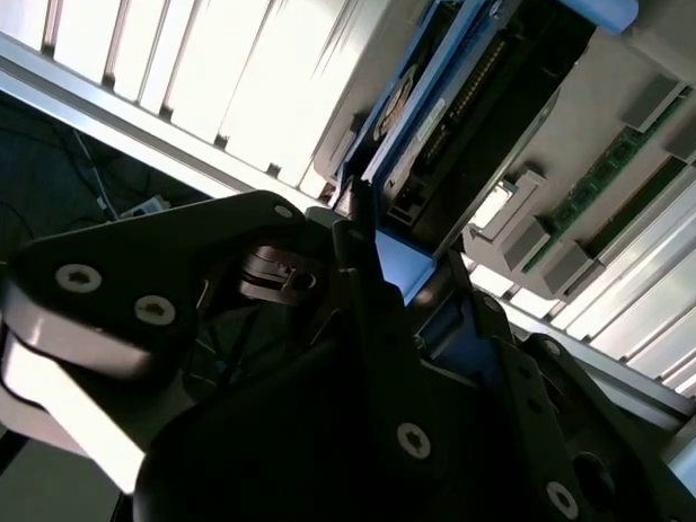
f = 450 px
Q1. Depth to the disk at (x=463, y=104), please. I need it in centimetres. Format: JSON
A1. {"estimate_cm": 12.5}

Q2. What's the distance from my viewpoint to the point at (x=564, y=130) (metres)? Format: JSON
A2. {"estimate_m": 0.270}

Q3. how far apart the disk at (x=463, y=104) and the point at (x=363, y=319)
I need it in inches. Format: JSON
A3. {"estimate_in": 2.9}

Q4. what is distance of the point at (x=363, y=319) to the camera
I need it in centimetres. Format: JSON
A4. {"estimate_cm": 8.6}

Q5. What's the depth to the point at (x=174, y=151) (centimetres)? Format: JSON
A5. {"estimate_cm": 30.7}

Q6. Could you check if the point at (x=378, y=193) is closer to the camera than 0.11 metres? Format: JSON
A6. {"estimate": false}

